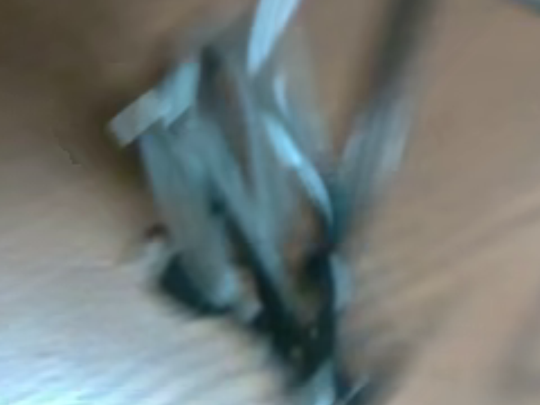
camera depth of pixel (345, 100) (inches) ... 10.3
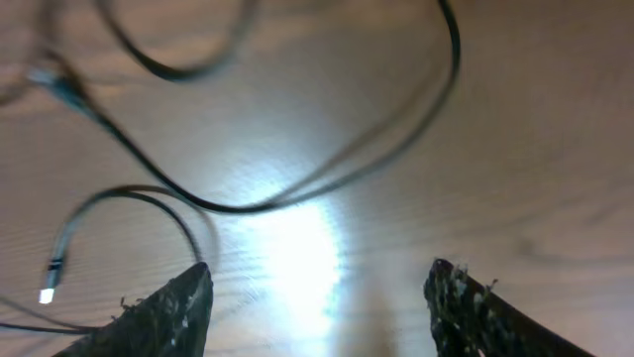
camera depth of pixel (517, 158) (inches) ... 9.0
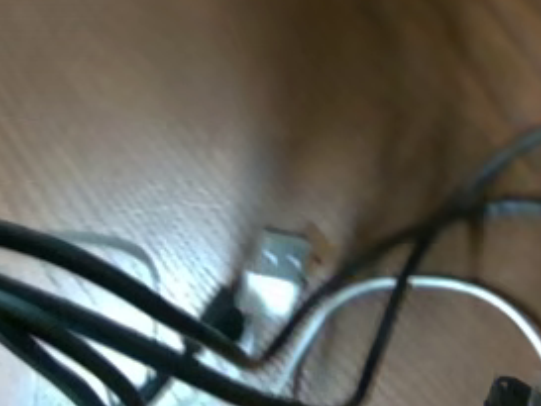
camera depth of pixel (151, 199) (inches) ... 11.0
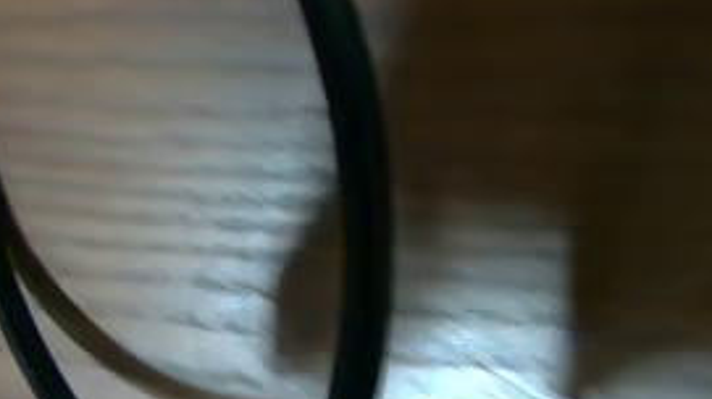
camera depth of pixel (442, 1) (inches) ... 3.8
